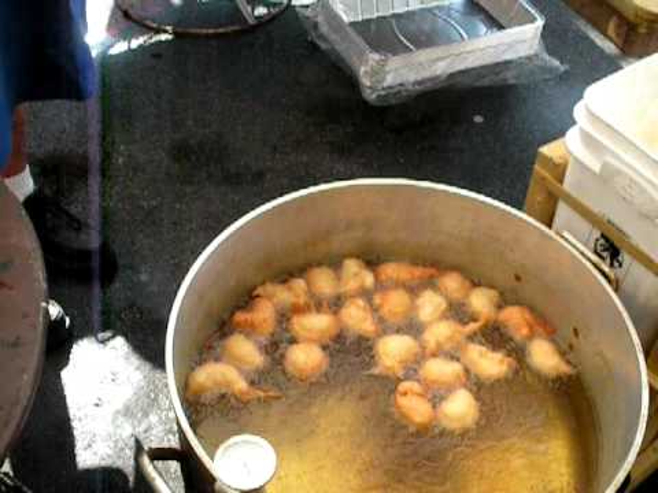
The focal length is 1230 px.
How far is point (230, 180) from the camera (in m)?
2.257
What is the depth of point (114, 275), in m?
2.049
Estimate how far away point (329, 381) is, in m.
1.627
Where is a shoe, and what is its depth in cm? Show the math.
Pixel: (69, 241)
Endpoints: (25, 199), (111, 281)
Apparent size = √((111 − 25)² + (281 − 199)²) = 119 px
Real size ≈ 19.6 cm
Depth = focal length × real size ÷ apparent size = 1230 × 19.6 ÷ 119 = 202.6 cm
